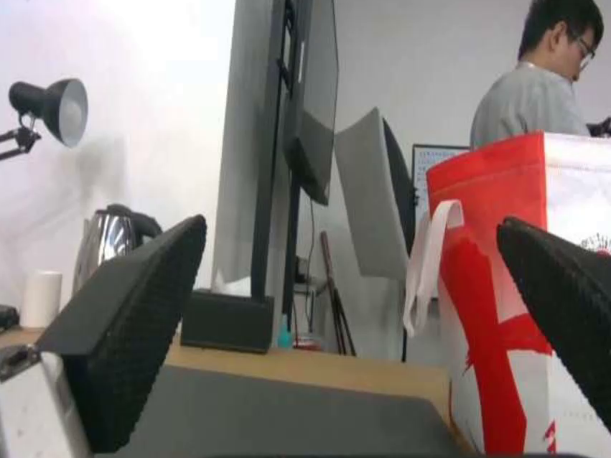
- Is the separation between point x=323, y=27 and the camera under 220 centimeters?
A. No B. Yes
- B
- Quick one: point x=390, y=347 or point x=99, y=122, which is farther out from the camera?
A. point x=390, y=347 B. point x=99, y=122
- A
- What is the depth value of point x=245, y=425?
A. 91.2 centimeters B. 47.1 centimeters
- B
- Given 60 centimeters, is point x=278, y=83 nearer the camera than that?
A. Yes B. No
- B
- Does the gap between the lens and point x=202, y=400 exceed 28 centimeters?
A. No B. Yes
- B
